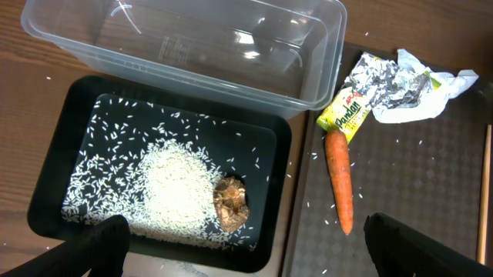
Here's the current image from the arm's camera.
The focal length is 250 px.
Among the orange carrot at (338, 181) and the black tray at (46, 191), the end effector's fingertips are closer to the orange carrot.
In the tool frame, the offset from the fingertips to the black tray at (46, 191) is 22.9 cm to the left, 10.6 cm down and 15.4 cm forward.
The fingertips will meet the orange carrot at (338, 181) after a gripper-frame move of 11.6 cm to the right, 11.8 cm down and 19.3 cm forward.
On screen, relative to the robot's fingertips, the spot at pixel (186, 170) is higher.
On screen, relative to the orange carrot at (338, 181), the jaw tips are lower.
